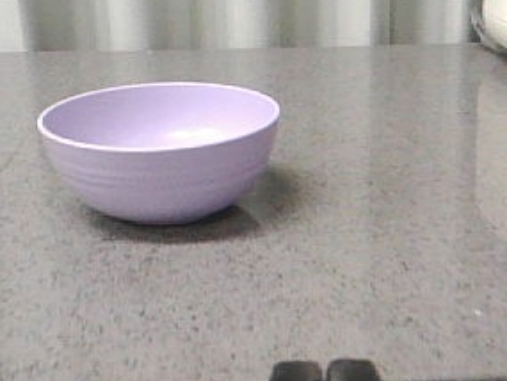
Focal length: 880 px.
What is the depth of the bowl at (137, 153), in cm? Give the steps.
Physical span ≈ 11.6 cm
Opposite edges: (47, 153), (269, 153)
Apparent span = 269 - 47 = 222 px
Depth = focal length · physical span / apparent span = 880 · 11.6 / 222 = 46.0 cm
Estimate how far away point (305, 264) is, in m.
0.45
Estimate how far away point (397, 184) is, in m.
0.55
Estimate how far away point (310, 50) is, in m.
0.92
